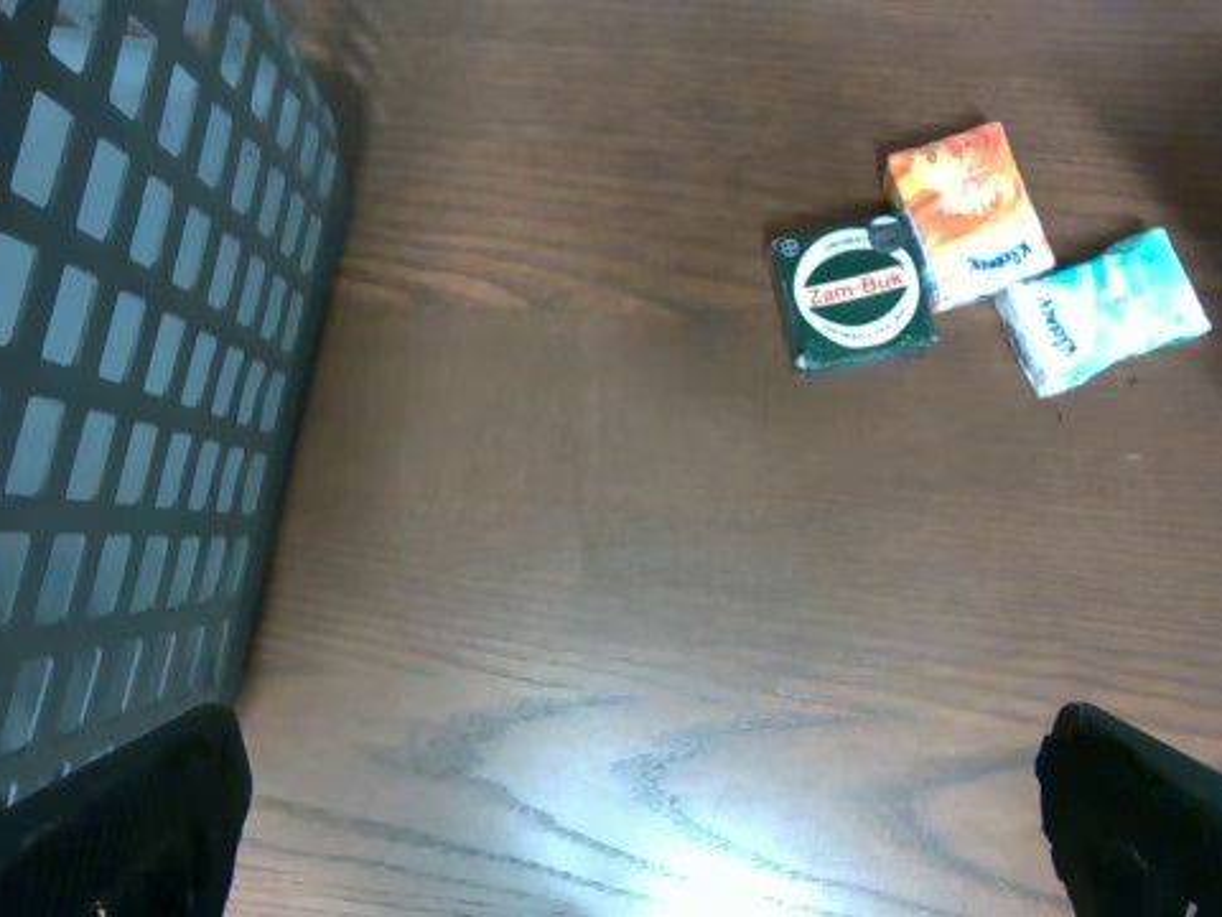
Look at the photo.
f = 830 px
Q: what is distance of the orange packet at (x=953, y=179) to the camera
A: 14.6 inches
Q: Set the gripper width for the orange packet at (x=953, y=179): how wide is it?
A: 2.0 inches
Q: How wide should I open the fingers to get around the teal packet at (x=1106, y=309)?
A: 1.7 inches
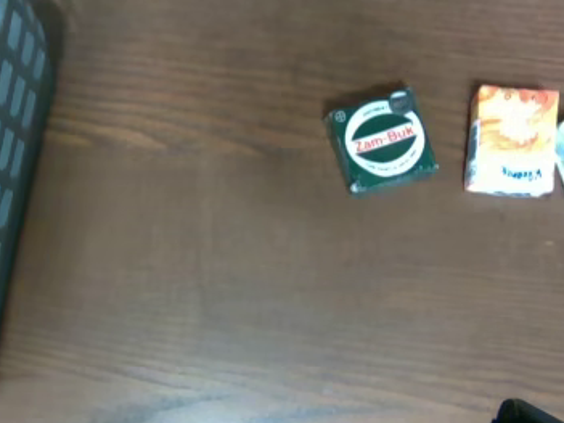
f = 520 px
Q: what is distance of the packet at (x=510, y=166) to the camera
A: 14.2 inches
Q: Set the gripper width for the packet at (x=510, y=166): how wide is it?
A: 2.2 inches
